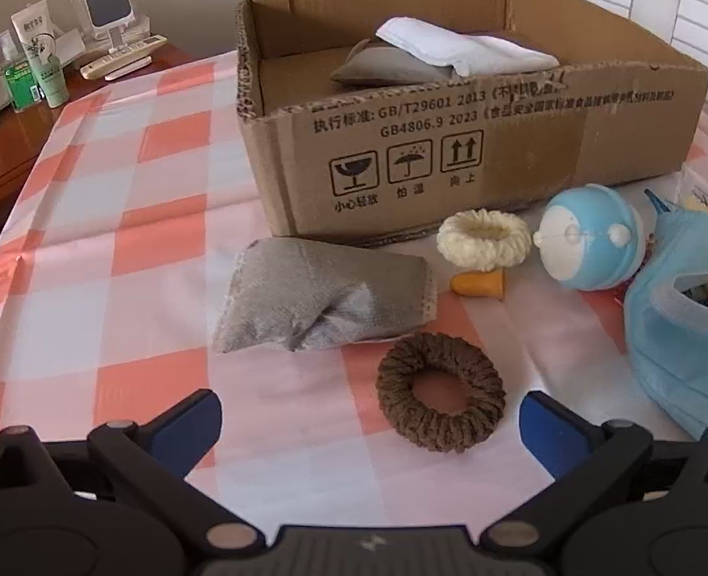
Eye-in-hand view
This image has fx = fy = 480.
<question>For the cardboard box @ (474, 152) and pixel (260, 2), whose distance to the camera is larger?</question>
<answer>Pixel (260, 2)</answer>
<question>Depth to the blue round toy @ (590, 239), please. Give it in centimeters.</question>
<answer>16.8 centimeters</answer>
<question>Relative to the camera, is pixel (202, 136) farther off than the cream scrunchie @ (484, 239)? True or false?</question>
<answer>True</answer>
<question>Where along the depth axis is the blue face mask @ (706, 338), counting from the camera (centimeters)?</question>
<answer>14.2 centimeters</answer>
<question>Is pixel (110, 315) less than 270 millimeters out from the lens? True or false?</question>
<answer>True</answer>
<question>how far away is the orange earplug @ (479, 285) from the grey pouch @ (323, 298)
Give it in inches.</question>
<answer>2.6 inches</answer>
